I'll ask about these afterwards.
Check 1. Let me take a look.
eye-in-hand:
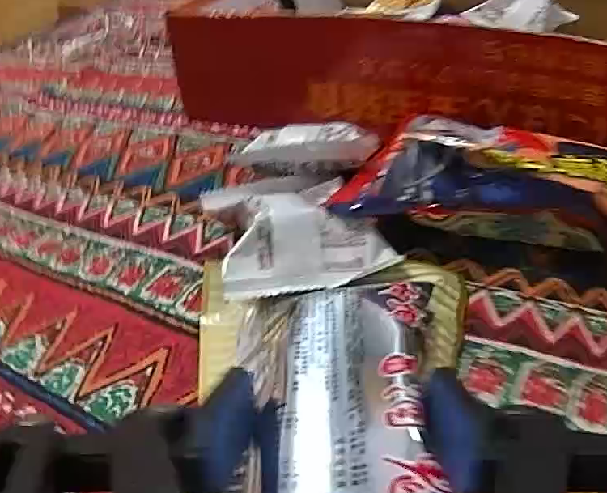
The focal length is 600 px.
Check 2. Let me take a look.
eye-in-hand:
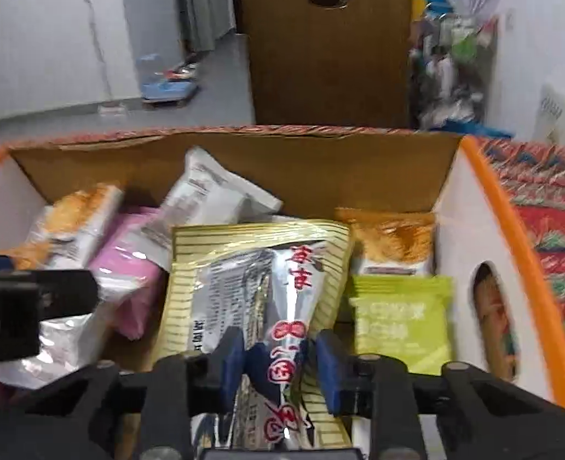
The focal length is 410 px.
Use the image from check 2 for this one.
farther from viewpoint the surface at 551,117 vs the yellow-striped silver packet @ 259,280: The surface at 551,117.
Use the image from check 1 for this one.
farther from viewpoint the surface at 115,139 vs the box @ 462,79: The surface at 115,139.
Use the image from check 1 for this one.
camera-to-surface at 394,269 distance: 0.20 m.
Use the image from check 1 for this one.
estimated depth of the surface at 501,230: 0.22 m.
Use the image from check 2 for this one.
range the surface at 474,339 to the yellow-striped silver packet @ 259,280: 0.10 m.
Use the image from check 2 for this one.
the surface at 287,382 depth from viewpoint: 0.12 m.
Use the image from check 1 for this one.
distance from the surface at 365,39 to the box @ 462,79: 0.05 m.
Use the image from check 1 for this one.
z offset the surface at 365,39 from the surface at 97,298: 0.05 m.
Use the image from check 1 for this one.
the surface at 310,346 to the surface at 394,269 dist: 0.06 m.
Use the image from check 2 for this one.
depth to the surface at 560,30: 0.86 m.
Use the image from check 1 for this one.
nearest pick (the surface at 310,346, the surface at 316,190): The surface at 310,346.
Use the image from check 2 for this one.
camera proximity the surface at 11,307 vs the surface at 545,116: The surface at 11,307.
